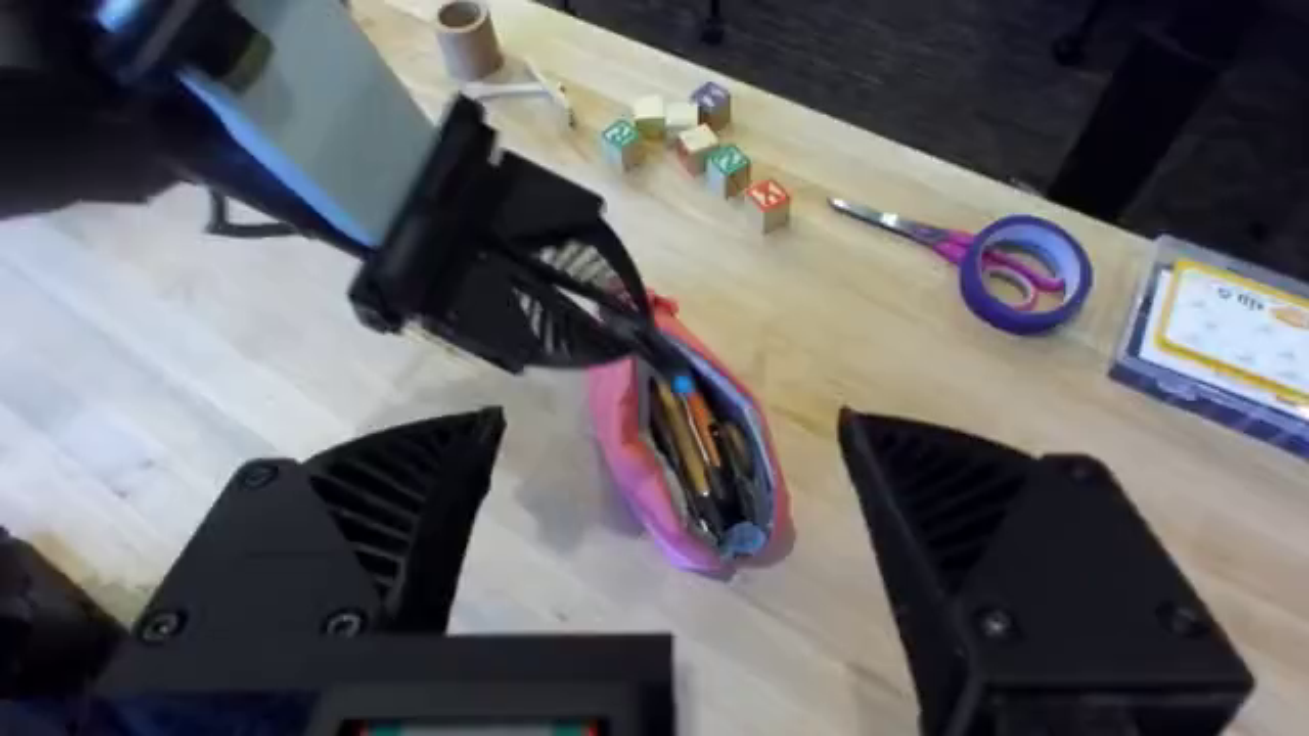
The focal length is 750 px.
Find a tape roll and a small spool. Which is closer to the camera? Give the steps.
Tape roll: pixel (1029, 234), depth ≈ 62.2 cm
Small spool: pixel (465, 31), depth ≈ 74.5 cm
Depths: 62.2 < 74.5
Answer: tape roll
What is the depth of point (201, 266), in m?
0.683
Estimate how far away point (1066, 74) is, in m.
2.028
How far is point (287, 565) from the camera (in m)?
0.121
